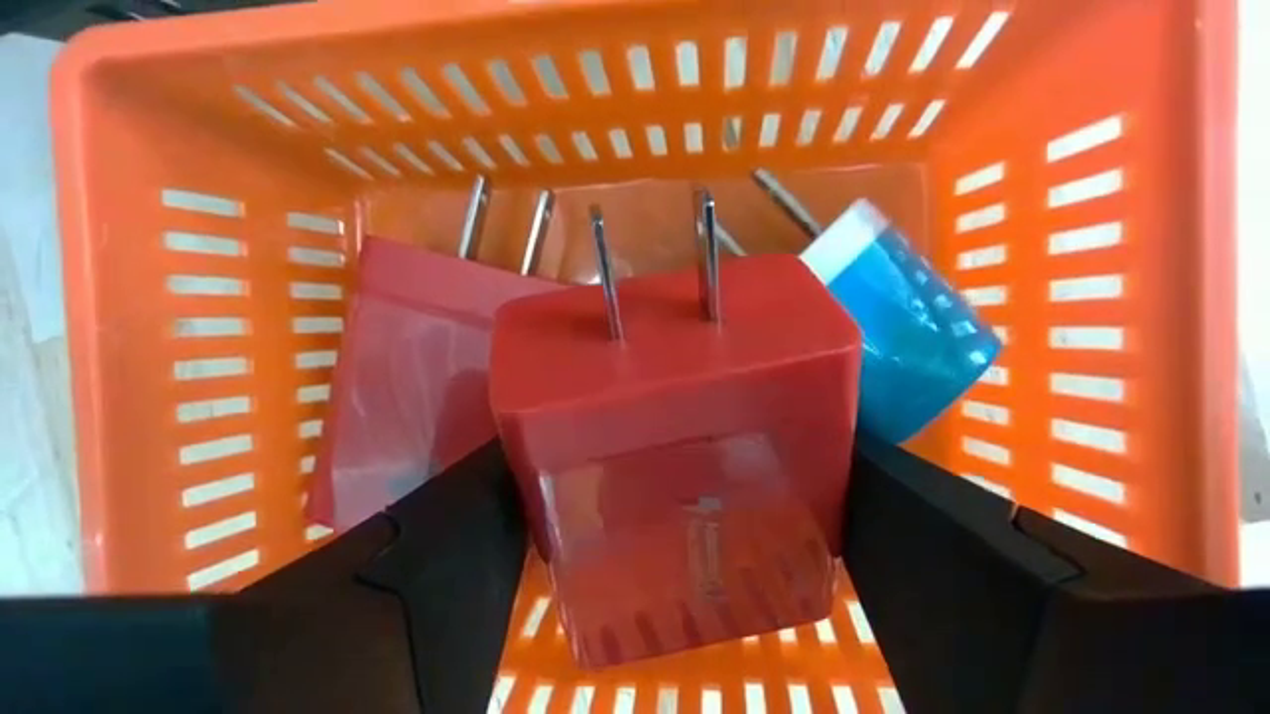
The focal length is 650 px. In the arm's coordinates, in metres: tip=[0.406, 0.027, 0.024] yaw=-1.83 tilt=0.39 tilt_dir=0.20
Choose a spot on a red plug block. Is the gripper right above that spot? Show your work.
Red plug block: at (675, 457)
Going straight down, the gripper lands at: (695, 466)
Offset right in the image ~ -0.001 m
Offset up in the image ~ 0.006 m
Image right, in the arm's axes = (cos(yaw), sin(yaw)) = (cos(-1.83), sin(-1.83)) = (-0.256, -0.967)
Image up, in the arm's axes = (-sin(yaw), cos(yaw)) = (0.967, -0.256)
Move = offset right * image right + offset up * image up = -0.001 * (-0.256, -0.967) + 0.006 * (0.967, -0.256) = (0.006, -0.001) m
Goal = tip + move = (0.406, 0.027) + (0.006, -0.001) = (0.412, 0.026) m
Distance to move = sqrt(0.006**2 + (-0.001)**2) = 0.006 m
Lined up (within 0.02 m)? 0.006 < 0.02, so yes
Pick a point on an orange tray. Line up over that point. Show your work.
Orange tray: at (598, 62)
Going straight down, the gripper lands at: (695, 466)
Offset right in the image ~ -0.013 m
Offset up in the image ~ 0.062 m
Image right, in the arm's axes = (cos(yaw), sin(yaw)) = (cos(-1.83), sin(-1.83)) = (-0.256, -0.967)
Image up, in the arm's axes = (-sin(yaw), cos(yaw)) = (0.967, -0.256)
Move = offset right * image right + offset up * image up = -0.013 * (-0.256, -0.967) + 0.062 * (0.967, -0.256) = (0.063, -0.003) m
Goal = tip + move = (0.406, 0.027) + (0.063, -0.003) = (0.469, 0.024) m
Distance to move = sqrt(0.063**2 + (-0.003)**2) = 0.063 m
Lined up before moving (within 0.02 m)? 0.063 >= 0.02, so no
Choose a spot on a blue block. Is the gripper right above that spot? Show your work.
Blue block: at (903, 328)
Going straight down, the gripper lands at: (695, 466)
Offset right in the image ~ 0.033 m
Offset up in the image ~ 0.023 m
Image right, in the arm's axes = (cos(yaw), sin(yaw)) = (cos(-1.83), sin(-1.83)) = (-0.256, -0.967)
Image up, in the arm's axes = (-sin(yaw), cos(yaw)) = (0.967, -0.256)
Move = offset right * image right + offset up * image up = 0.033 * (-0.256, -0.967) + 0.023 * (0.967, -0.256) = (0.014, -0.038) m
Goal = tip + move = (0.406, 0.027) + (0.014, -0.038) = (0.420, -0.011) m
Distance to move = sqrt(0.014**2 + (-0.038)**2) = 0.040 m
Lined up (within 0.02 m)? 0.040 >= 0.02, so no
